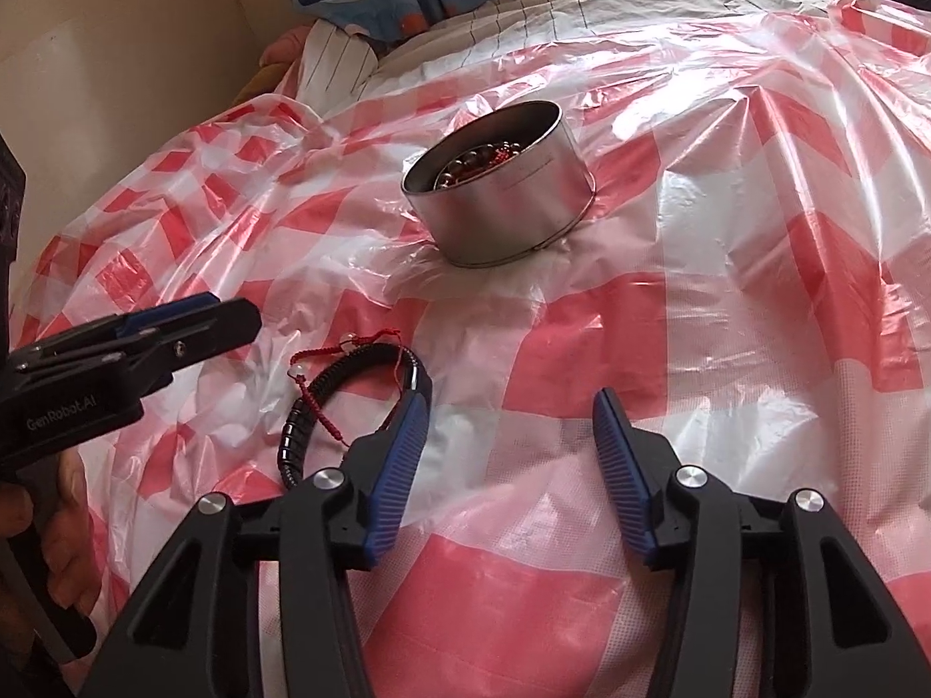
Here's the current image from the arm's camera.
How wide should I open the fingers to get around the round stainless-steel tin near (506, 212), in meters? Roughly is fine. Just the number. 0.09
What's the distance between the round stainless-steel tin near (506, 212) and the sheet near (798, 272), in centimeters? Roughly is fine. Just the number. 13
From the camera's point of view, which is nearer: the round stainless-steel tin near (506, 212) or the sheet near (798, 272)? sheet
